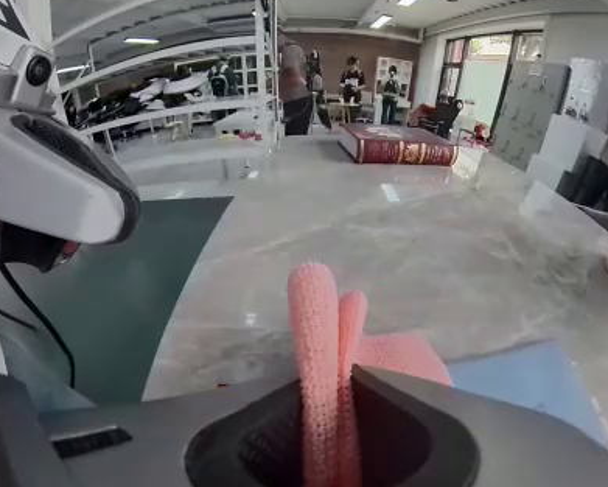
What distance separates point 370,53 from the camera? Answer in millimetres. 4358 mm
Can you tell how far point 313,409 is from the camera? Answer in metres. 0.074 m
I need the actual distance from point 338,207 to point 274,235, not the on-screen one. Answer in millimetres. 91 mm
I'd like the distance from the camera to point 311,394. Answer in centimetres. 7.4 cm
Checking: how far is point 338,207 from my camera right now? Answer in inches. 11.2 in
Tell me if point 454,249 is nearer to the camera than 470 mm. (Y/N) Y
